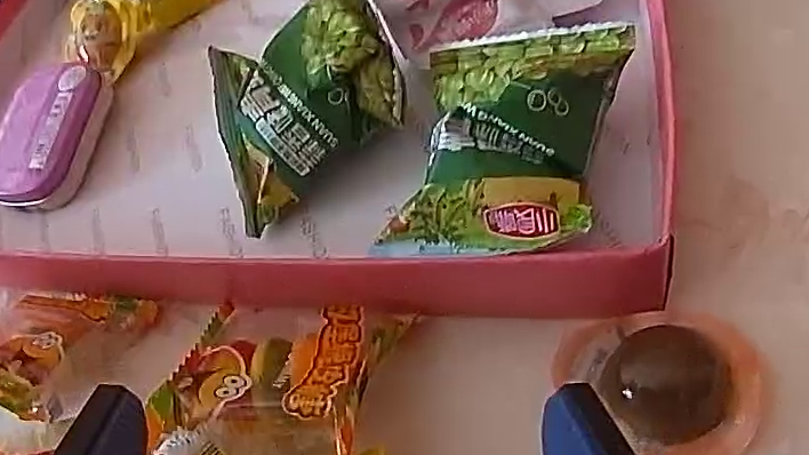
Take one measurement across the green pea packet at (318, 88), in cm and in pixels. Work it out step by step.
True span ~ 5.5 cm
Endpoints: (225, 148), (392, 41)
Span in pixels = sqrt((392 - 225)**2 + (148 - 41)**2) = 198 px
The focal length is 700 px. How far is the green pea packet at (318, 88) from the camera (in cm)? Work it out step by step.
Depth = focal length * true span / span in pixels = 700 * 5.5 / 198 = 19.4 cm
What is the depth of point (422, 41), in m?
0.206
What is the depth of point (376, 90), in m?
0.185
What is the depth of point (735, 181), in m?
0.162
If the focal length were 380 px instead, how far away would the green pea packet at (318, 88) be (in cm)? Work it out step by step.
Depth = focal length * true span / span in pixels = 380 * 5.5 / 198 = 10.6 cm
